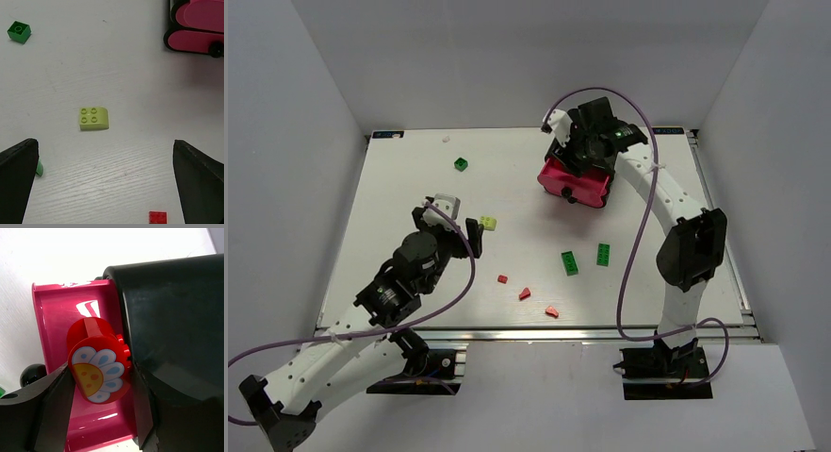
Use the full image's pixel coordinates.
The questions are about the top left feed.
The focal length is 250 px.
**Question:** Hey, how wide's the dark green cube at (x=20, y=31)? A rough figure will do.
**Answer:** 4 centimeters.

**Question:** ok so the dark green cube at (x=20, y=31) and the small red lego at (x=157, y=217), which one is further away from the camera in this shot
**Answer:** The dark green cube.

